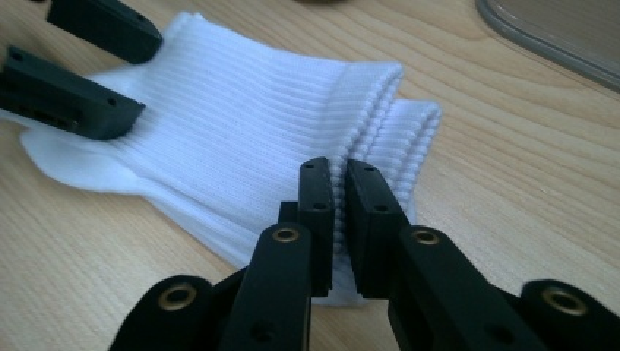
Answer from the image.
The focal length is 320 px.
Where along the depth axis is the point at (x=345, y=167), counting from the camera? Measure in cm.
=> Approx. 10.4 centimetres
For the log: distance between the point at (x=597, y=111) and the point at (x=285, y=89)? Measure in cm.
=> Approx. 14.3 centimetres
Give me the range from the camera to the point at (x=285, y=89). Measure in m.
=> Approx. 0.131 metres
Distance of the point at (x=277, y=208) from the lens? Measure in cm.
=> Approx. 10.0 centimetres
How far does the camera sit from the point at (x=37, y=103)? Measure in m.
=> Approx. 0.112 metres
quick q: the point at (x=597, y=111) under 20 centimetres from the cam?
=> Yes
